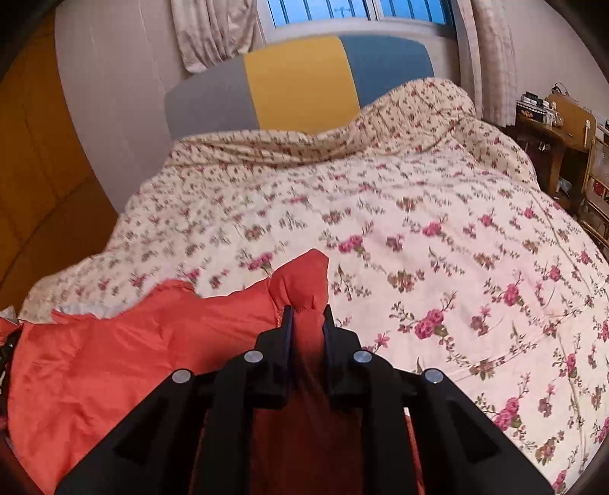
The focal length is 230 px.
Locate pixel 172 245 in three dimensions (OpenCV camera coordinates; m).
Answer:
(-0.201, -0.015, 0.318)

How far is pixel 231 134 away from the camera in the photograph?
2.385ft

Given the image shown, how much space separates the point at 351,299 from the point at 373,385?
14.1cm

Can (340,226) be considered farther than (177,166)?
No

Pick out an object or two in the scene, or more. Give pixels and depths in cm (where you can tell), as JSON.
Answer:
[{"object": "garment", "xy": [133, 343], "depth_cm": 11.9}, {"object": "wooden side table", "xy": [552, 130]}, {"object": "floral quilt", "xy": [419, 229], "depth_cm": 24.3}]

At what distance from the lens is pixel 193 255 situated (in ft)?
0.947

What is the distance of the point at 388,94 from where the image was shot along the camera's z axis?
671 mm

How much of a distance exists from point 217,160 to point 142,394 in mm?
845

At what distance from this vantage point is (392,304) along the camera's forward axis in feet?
0.614

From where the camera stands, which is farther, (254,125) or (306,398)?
(254,125)

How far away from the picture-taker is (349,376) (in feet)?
0.230

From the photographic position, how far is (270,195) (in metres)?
0.447

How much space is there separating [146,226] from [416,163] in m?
0.685

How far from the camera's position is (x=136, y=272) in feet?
0.956

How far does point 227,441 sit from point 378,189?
323mm

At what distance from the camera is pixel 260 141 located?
2.365ft

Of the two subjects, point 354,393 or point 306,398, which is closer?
point 354,393

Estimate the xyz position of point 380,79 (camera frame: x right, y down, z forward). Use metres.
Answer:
(0.286, -0.657, 0.656)
